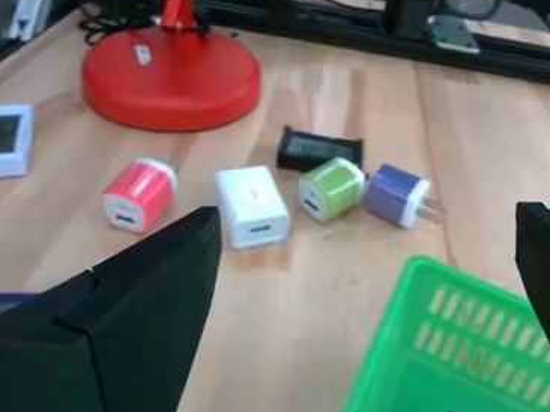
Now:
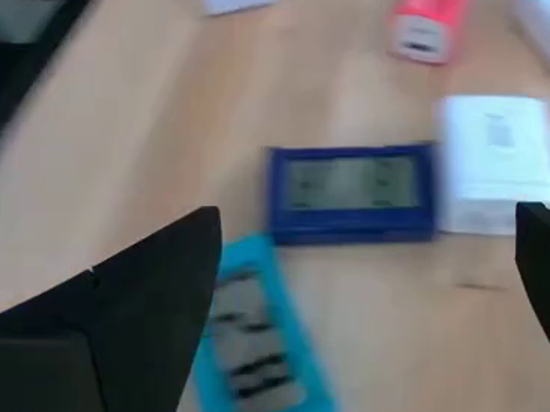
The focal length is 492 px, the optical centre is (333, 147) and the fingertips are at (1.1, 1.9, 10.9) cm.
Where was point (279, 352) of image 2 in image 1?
out of view
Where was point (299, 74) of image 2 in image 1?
[21, 232]
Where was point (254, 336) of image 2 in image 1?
out of view
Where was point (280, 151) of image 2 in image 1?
out of view
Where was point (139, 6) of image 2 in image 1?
out of view
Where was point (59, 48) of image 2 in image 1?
out of view
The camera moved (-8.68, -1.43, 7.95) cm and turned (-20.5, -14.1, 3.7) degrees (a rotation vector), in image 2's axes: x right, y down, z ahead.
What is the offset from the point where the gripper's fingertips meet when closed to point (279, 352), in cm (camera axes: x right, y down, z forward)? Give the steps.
In image 1: out of view, so can't triangulate
Depth by eye ≈ 14.9 cm
Right of the camera = (x - centre x) * depth / focal length = (279 - 333) * 14.9 / 492 = -1.6 cm
Down from the camera = (y - centre y) * depth / focal length = (352 - 147) * 14.9 / 492 = 6.2 cm
Offset = (right, down, depth) - fingertips = (-1.6, 6.2, 14.9) - (1.1, 1.9, 10.9) = (-2.7, 4.3, 4.0) cm
If I closed now, would that point be between the fingertips? no
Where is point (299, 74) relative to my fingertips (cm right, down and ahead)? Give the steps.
In image 1: (21, 232)
Lens distortion: small
Without the rotation = (21, 232) rotated by (20.5, 14.1, -3.7) degrees = (172, 68)
Disparity in x = 172 - 299 = -127 px
Pixels from centre = 172 - 333 = -161 px
Depth = (focal length * move right - pixels from centre * move ahead) / disparity = (492 * (-8.68) - (-161) * 7.95) / (-127) = (-4270.56 - (-1279.95)) / (-127) = -2990.61 / (-127) = 23.5 cm
Right of the camera = (x - centre x) * depth / focal length = (299 - 333) * 23.5 / 492 = -1.6 cm
Down from the camera = (y - centre y) * depth / focal length = (74 - 147) * 23.5 / 492 = -3.5 cm
Offset = (right, down, depth) - fingertips = (-1.6, -3.5, 23.5) - (1.1, 1.9, 10.9) = (-2.7, -5.4, 12.6) cm
If I closed now, would that point be between the fingertips? no
